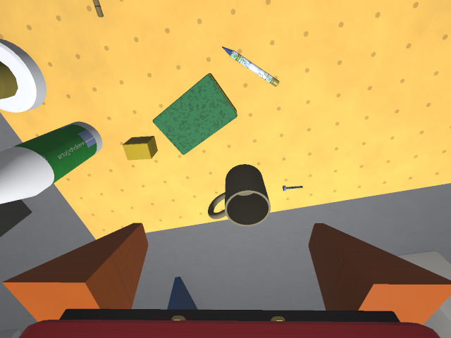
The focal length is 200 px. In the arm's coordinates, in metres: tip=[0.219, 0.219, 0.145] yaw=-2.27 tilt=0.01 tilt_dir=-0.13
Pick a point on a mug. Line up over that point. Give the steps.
Mug: pixel (245, 203)
Where the gripper would land: (228, 126)
Error right in the image ≈ 0.030 m
Error up in the image ≈ -0.126 m
Image right, in the arm's axes = (cos(yaw), sin(yaw)) = (cos(-2.27), sin(-2.27)) = (-0.644, -0.765)
Image up, in the arm's axes = (-sin(yaw), cos(yaw)) = (0.765, -0.644)
Move = error right · image right + error up · image up = 0.030 · (-0.644, -0.765) + (-0.126) · (0.765, -0.644) = (-0.116, 0.058) m
New position = tip + move = (0.219, 0.219) + (-0.116, 0.058) = (0.103, 0.277) m
Length of the move = √((-0.116)² + 0.058²) = 0.130 m
Lined up to begin with (within 0.02 m)? 0.130 ≥ 0.02, so no
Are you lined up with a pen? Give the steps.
Pen: pixel (251, 66)
Where the gripper would land: (228, 126)
Error right in the image ≈ 0.030 m
Error up in the image ≈ 0.082 m
Image right, in the arm's axes = (cos(yaw), sin(yaw)) = (cos(-2.27), sin(-2.27)) = (-0.644, -0.765)
Image up, in the arm's axes = (-sin(yaw), cos(yaw)) = (0.765, -0.644)
Move = error right · image right + error up · image up = 0.030 · (-0.644, -0.765) + 0.082 · (0.765, -0.644) = (0.043, -0.076) m
New position = tip + move = (0.219, 0.219) + (0.043, -0.076) = (0.262, 0.143) m
Length of the move = √(0.043² + (-0.076)²) = 0.087 m
Lined up (within 0.02 m)? 0.087 ≥ 0.02, so no
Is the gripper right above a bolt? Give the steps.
Bolt: pixel (291, 187)
Where the gripper would land: (228, 126)
Error right in the image ≈ 0.111 m
Error up in the image ≈ -0.108 m
Image right, in the arm's axes = (cos(yaw), sin(yaw)) = (cos(-2.27), sin(-2.27)) = (-0.644, -0.765)
Image up, in the arm's axes = (-sin(yaw), cos(yaw)) = (0.765, -0.644)
Move = error right · image right + error up · image up = 0.111 · (-0.644, -0.765) + (-0.108) · (0.765, -0.644) = (-0.154, -0.015) m
New position = tip + move = (0.219, 0.219) + (-0.154, -0.015) = (0.065, 0.204) m
Length of the move = √((-0.154)² + (-0.015)²) = 0.155 m
Lined up (within 0.02 m)? 0.155 ≥ 0.02, so no
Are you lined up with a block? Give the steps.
Block: pixel (140, 148)
Where the gripper would land: (228, 126)
Error right in the image ≈ -0.126 m
Error up in the image ≈ -0.022 m
Image right, in the arm's axes = (cos(yaw), sin(yaw)) = (cos(-2.27), sin(-2.27)) = (-0.644, -0.765)
Image up, in the arm's axes = (-sin(yaw), cos(yaw)) = (0.765, -0.644)
Move = error right · image right + error up · image up = -0.126 · (-0.644, -0.765) + (-0.022) · (0.765, -0.644) = (0.064, 0.111) m
New position = tip + move = (0.219, 0.219) + (0.064, 0.111) = (0.283, 0.330) m
Length of the move = √(0.064² + 0.111²) = 0.128 m
Lined up (within 0.02 m)? 0.128 ≥ 0.02, so no
